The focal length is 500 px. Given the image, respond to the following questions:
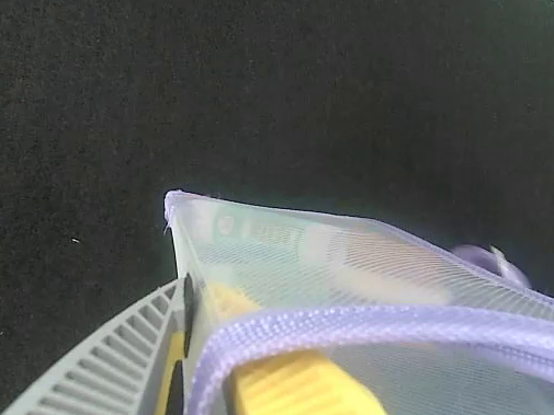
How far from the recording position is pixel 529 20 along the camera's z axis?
369 mm

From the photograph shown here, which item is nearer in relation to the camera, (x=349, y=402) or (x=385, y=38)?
(x=349, y=402)

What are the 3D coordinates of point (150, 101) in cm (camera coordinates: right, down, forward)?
(-7.4, -6.2, 28.8)

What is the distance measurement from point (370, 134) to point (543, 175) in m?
0.132

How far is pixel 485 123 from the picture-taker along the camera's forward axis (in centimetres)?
35.1

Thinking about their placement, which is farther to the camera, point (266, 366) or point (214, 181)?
point (214, 181)

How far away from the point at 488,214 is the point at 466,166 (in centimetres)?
3.5

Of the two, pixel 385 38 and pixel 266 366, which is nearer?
pixel 266 366

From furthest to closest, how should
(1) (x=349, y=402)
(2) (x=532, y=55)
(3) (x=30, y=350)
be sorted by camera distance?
(2) (x=532, y=55) > (3) (x=30, y=350) > (1) (x=349, y=402)

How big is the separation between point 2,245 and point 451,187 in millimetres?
275

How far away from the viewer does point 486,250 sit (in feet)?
1.114

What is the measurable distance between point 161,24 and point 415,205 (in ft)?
0.636

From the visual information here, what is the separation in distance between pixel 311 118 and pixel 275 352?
0.752ft

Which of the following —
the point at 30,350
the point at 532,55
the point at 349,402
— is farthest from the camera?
the point at 532,55

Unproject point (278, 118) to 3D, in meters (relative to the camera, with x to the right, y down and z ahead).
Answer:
(0.001, -0.055, 0.309)

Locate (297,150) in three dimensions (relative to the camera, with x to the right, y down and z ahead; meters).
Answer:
(0.013, -0.035, 0.311)

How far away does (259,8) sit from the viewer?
313 millimetres

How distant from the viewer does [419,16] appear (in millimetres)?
345

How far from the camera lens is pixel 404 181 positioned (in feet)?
1.078

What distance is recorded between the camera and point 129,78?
286mm

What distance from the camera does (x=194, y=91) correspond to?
0.971 feet

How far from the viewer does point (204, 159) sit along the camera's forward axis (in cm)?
29.4

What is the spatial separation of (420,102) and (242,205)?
0.143 m
